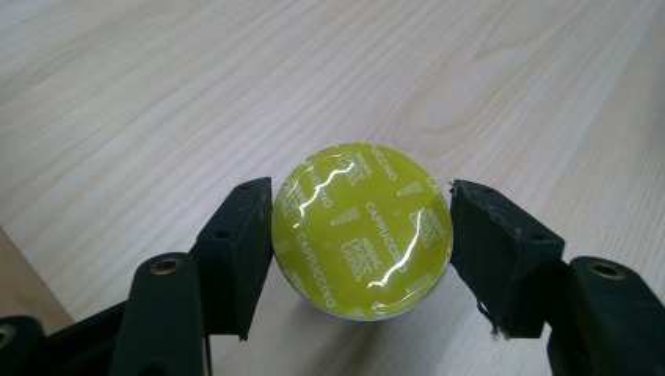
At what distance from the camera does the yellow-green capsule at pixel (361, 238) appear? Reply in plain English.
Its depth is about 8.4 cm.
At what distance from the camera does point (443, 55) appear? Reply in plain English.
Its depth is about 20.0 cm.
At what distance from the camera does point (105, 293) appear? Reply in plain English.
Its depth is about 13.0 cm.
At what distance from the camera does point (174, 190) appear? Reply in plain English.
Its depth is about 15.2 cm.
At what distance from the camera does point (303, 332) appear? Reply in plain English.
Its depth is about 12.6 cm.
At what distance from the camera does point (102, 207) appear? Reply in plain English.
Its depth is about 14.7 cm.
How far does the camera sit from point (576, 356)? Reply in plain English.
The depth is 6.0 cm.
